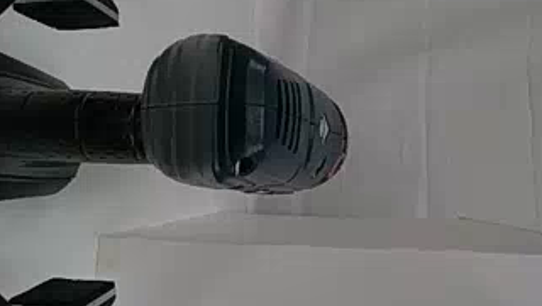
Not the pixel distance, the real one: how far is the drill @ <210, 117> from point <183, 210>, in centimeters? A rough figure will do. Roughly 38 centimeters
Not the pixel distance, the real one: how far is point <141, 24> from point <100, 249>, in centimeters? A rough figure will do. Roughly 20 centimeters
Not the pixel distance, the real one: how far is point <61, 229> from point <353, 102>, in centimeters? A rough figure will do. Roughly 70 centimeters
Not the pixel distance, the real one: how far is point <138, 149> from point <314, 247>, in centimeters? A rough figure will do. Roughly 16 centimeters
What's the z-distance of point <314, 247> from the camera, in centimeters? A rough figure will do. Roughly 26 centimeters
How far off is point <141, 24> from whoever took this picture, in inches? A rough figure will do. Roughly 14 inches
